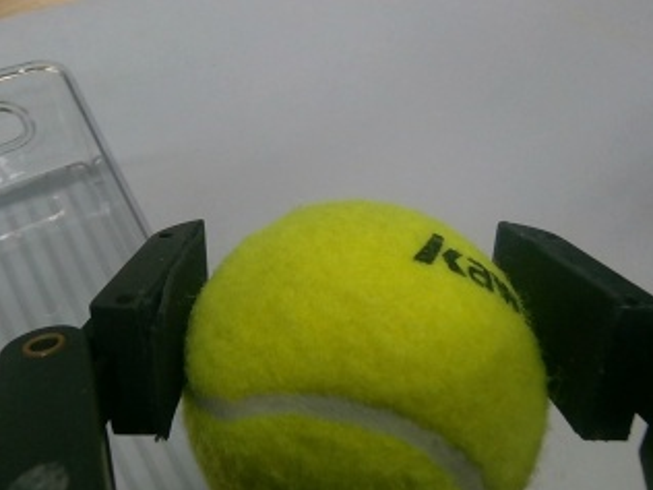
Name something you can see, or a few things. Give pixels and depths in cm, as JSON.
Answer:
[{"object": "yellow tennis ball", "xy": [362, 356], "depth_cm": 5.8}]

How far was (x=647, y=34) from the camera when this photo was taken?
0.430m

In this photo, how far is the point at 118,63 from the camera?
0.901 ft

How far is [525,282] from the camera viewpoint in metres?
0.096

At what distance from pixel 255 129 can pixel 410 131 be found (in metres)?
0.109

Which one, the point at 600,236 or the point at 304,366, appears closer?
the point at 304,366

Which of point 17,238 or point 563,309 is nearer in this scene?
point 563,309

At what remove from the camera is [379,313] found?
6.1 cm

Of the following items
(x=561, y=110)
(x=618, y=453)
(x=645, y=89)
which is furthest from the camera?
(x=645, y=89)

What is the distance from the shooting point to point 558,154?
1.135 feet

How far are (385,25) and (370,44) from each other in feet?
0.082

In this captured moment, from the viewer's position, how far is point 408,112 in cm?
32.2

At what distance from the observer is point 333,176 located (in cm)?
28.6

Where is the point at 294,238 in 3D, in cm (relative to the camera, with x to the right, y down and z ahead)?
(-0.5, -0.1, 7.1)

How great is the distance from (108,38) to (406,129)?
20.5cm

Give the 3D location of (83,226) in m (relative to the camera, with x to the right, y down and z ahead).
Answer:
(-0.130, -0.010, 0.234)

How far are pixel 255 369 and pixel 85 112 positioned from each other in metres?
0.249

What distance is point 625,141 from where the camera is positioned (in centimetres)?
37.0
